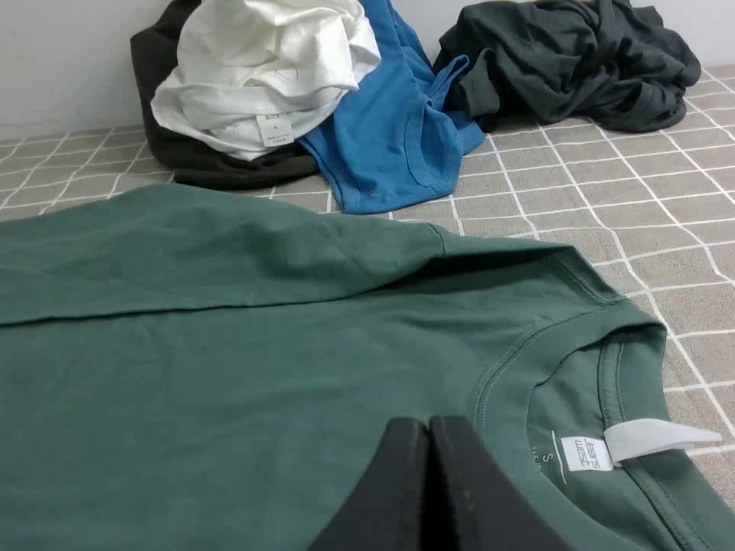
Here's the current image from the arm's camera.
The point at 360,136 lies at roughly 24 inches from the camera.
The z-distance from the camera to the collar near 514,360 is 15 inches.
The Euclidean distance from the collar near 514,360 to the point at 567,158 measures 11 inches.
A straight line from the point at 596,413 to the point at 519,177 would be 11 inches long.
Between the point at 519,177 and the point at 638,218, the one lying at greater depth is the point at 519,177.
Checking the point at 567,158 against the point at 181,270, the farther from the camera turns out to be the point at 567,158.
The point at 140,440 appears at a camera distance of 14 inches.
Looking through the camera, the point at 596,413 is about 13 inches away.
